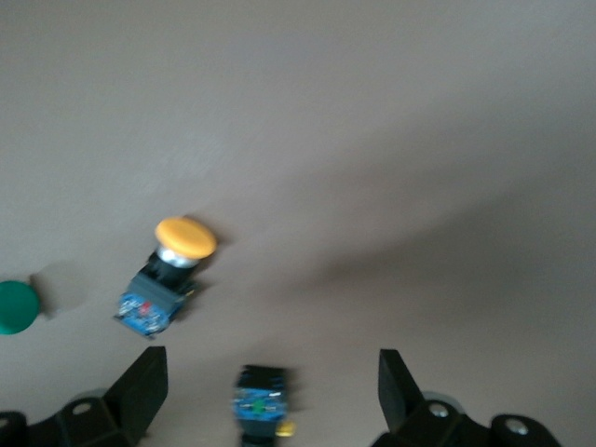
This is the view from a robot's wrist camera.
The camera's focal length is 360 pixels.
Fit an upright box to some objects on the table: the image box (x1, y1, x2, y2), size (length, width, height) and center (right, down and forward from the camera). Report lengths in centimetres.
1. yellow push button switch: [156, 217, 217, 260]; [3.8, 1.7, 3.2]; [-7.3, 0.9, 24.5] cm

